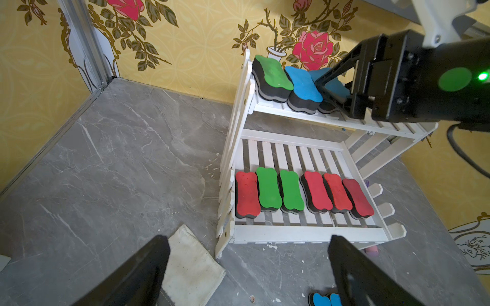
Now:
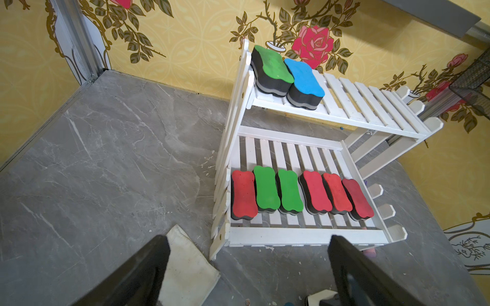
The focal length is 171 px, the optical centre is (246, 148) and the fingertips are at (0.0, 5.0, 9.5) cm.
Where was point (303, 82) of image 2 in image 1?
[302, 88]
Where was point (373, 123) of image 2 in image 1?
[369, 125]
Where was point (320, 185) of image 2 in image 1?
[321, 185]
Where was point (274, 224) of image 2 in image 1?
[277, 222]
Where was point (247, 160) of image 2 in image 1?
[250, 161]
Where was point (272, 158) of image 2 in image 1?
[274, 159]
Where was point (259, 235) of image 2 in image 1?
[262, 232]
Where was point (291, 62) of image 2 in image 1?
[291, 70]
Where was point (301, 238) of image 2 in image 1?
[302, 235]
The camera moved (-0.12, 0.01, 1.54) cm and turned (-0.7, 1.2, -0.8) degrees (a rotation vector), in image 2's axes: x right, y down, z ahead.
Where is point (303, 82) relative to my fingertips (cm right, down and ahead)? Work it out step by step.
Match in image 1: (302, 88)
Lens distortion: small
Without the rotation = (302, 88) rotated by (0.7, -1.2, 0.8) degrees = (299, 87)
Parallax in y = 87 - 82 = 5 px, too small to triangulate
Estimated depth ≈ 19.4 cm
Right of the camera ≈ 6.5 cm
Down from the camera ≈ -7.1 cm
Offset = (right, down, depth) - fingertips = (6.5, -7.1, 19.4) - (0.0, 5.0, 9.5) = (6.5, -12.1, 9.9) cm
Would closing now pinch that exact spot? no
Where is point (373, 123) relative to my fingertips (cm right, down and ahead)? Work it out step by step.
Match in image 1: (369, 125)
Lens distortion: small
Without the rotation = (369, 125) rotated by (0.7, -1.2, 0.8) degrees = (364, 125)
Parallax in x = 364 - 373 = -9 px, too small to triangulate
Estimated depth ≈ 23.1 cm
Right of the camera ≈ 17.2 cm
Down from the camera ≈ -3.2 cm
Offset = (right, down, depth) - fingertips = (17.2, -3.2, 23.1) - (0.0, 5.0, 9.5) = (17.2, -8.2, 13.6) cm
Would closing now pinch that exact spot? no
